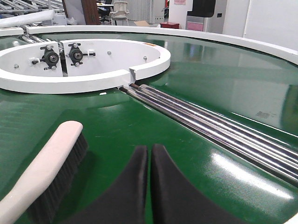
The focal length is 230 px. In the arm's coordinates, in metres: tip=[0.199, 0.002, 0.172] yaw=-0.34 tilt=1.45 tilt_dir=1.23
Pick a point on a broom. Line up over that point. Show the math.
Broom: at (44, 168)
Where the gripper would land: (149, 162)
Gap right in the picture ~ -0.115 m
Gap up in the picture ~ 0.108 m, ignoring height (the point only appears below the landing spot because of the viewpoint)
Picture right, in the arm's axes = (cos(yaw), sin(yaw)) = (cos(-0.34), sin(-0.34)) = (0.943, -0.333)
Picture up, in the arm's axes = (-sin(yaw), cos(yaw)) = (0.333, 0.943)
Move = gap right * picture right + gap up * picture up = -0.115 * (0.943, -0.333) + 0.108 * (0.333, 0.943) = (-0.072, 0.140) m
Target = tip + move = (0.199, 0.002) + (-0.072, 0.140) = (0.127, 0.142) m
Distance to move = sqrt((-0.072)**2 + 0.140**2) = 0.157 m
Lined up before moving (within 0.02 m)? 0.157 >= 0.02, so no
